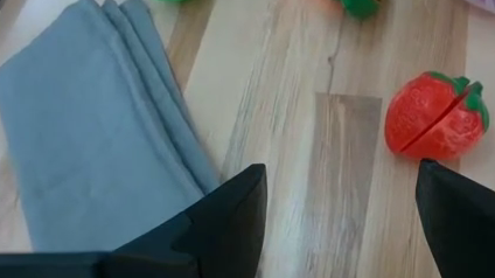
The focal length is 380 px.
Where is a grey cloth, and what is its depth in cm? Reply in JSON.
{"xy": [114, 168], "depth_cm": 22.3}
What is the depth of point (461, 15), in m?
0.228
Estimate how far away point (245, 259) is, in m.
0.083
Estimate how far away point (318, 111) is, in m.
0.226
